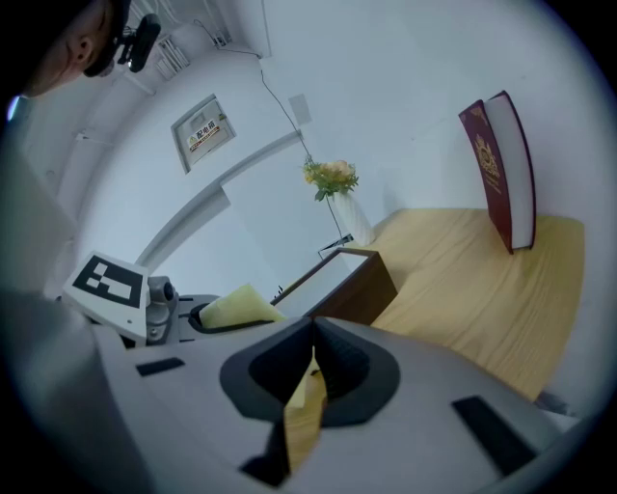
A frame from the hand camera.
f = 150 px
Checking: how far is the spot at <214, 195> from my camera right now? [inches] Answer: 37.7 inches
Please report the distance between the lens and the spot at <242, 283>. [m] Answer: 1.091 meters
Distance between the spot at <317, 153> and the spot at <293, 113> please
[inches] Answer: 12.8 inches
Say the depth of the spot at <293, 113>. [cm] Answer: 76.0 centimeters
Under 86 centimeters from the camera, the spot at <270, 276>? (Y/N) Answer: N
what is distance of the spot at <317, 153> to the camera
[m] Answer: 0.892 meters
